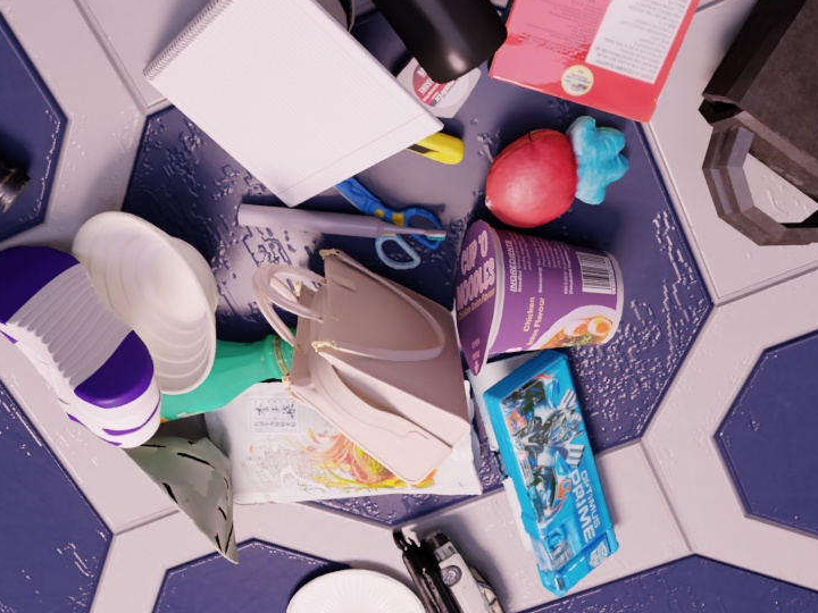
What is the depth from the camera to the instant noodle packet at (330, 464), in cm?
102.9
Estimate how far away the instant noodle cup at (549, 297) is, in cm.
92.0
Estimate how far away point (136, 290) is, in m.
0.911
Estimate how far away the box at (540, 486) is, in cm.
103.5
